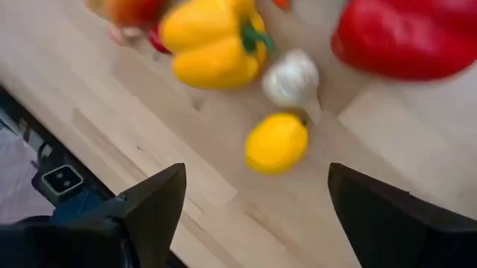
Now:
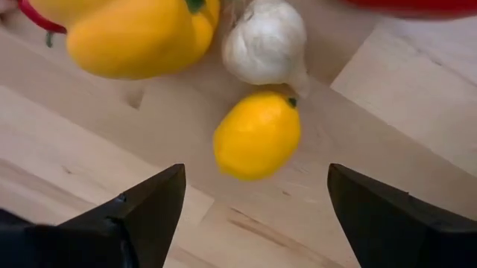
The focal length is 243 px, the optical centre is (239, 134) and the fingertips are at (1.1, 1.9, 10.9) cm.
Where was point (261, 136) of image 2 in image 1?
[277, 143]
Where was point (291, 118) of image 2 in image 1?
[301, 133]
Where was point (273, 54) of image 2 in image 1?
[292, 87]
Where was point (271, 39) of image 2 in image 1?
[292, 78]
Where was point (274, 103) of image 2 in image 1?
[290, 121]
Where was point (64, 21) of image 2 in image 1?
[174, 50]
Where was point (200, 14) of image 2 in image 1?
[252, 58]
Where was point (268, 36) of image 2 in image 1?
[290, 75]
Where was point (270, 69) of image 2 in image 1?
[289, 97]
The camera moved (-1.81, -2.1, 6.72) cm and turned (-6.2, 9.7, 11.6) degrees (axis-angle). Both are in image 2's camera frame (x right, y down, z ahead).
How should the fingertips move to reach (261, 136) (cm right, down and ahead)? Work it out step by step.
In image 1: (277, 143)
Lens distortion: small
With the camera's turn undone = (277, 143) rotated by (6.2, -9.7, -11.6) degrees = (234, 113)
Parallax in x = 234 - 261 = -27 px
Pixels from centre = 234 - 239 = -5 px
Depth = (focal length * move right - pixels from centre * move ahead) / parallax = (243 * (-1.81) - (-5) * 6.72) / (-27) = (-439.83 - (-33.6)) / (-27) = -406.23 / (-27) = 15.0 cm
Right of the camera = (x - centre x) * depth / focal length = (261 - 239) * 15.0 / 243 = 1.4 cm
Down from the camera = (y - centre y) * depth / focal length = (136 - 134) * 15.0 / 243 = 0.1 cm
Offset = (right, down, depth) - fingertips = (1.4, 0.1, 15.0) - (1.1, 1.9, 10.9) = (0.3, -1.8, 4.1) cm
Between the fingers? no
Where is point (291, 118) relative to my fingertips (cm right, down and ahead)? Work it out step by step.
In image 1: (301, 133)
Lens distortion: small
With the camera's turn undone = (301, 133) rotated by (6.2, -9.7, -11.6) degrees = (255, 99)
Parallax in x = 255 - 291 = -36 px
Pixels from centre = 255 - 239 = 16 px
Depth = (focal length * move right - pixels from centre * move ahead) / parallax = (243 * (-1.81) - 16 * 6.72) / (-36) = (-439.83 - 107.52) / (-36) = -547.35 / (-36) = 15.2 cm
Right of the camera = (x - centre x) * depth / focal length = (291 - 239) * 15.2 / 243 = 3.3 cm
Down from the camera = (y - centre y) * depth / focal length = (118 - 134) * 15.2 / 243 = -1.0 cm
Offset = (right, down, depth) - fingertips = (3.3, -1.0, 15.2) - (1.1, 1.9, 10.9) = (2.2, -2.9, 4.3) cm
Between the fingers? no
